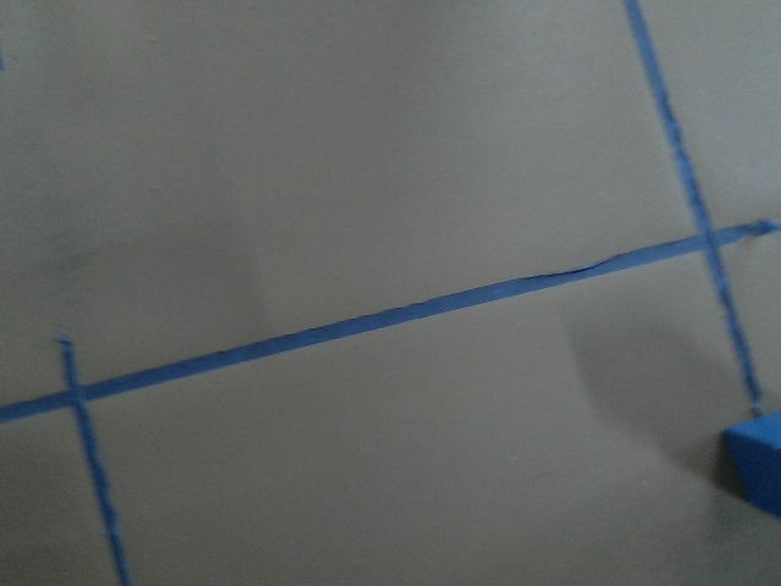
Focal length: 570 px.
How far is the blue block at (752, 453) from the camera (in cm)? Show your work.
Actual size ~ 5.0 cm
Endpoints: (752, 420), (752, 502)
Size in pixels = 502 - 420 = 82 px
Depth = focal length * actual size / size in pixels = 570 * 5.0 / 82 = 34.8 cm
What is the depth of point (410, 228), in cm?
34.3
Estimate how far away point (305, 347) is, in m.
0.338
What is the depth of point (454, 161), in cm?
34.5
